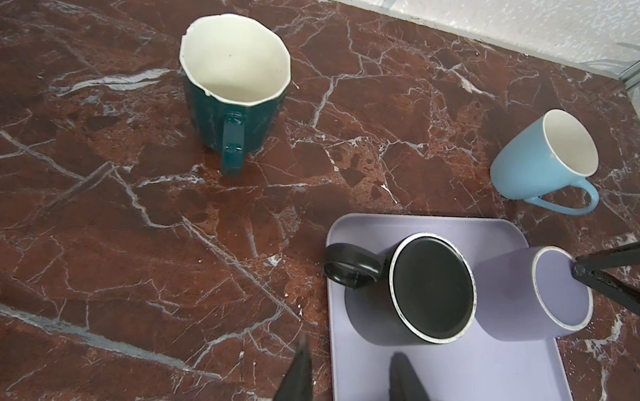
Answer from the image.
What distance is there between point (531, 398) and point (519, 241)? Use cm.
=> roughly 16.5 centimeters
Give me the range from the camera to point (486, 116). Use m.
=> roughly 0.499 meters
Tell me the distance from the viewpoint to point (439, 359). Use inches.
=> roughly 13.7 inches
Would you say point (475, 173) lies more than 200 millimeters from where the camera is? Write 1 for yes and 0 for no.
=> 1
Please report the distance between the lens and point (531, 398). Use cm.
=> roughly 35.8 centimeters
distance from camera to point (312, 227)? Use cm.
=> roughly 36.1 centimeters
